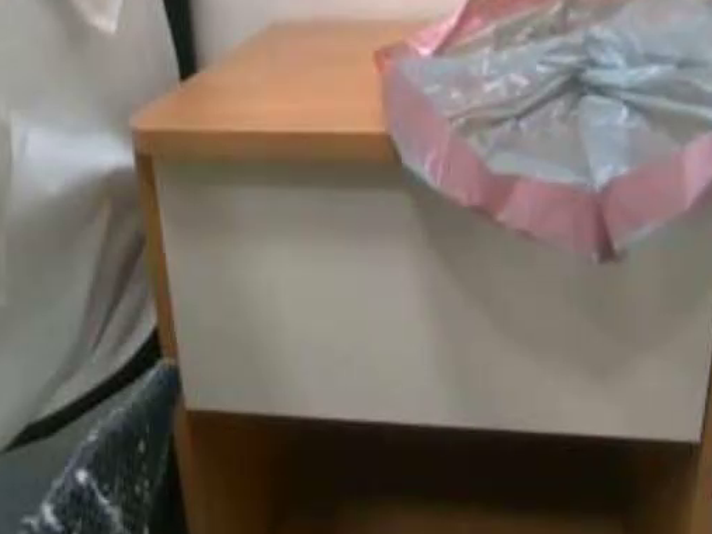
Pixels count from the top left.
Query: Depth-wise, which is further back, the surface at <577, 342> or the surface at <190, 52>?
Result: The surface at <190, 52>.
Query: Depth-wise, which is further back, the surface at <30, 184> or the surface at <392, 7>?
Result: The surface at <392, 7>.
Query: how far between the surface at <325, 337> and the surface at <577, 342>
[centimeters]
Result: Approx. 17.4 cm.
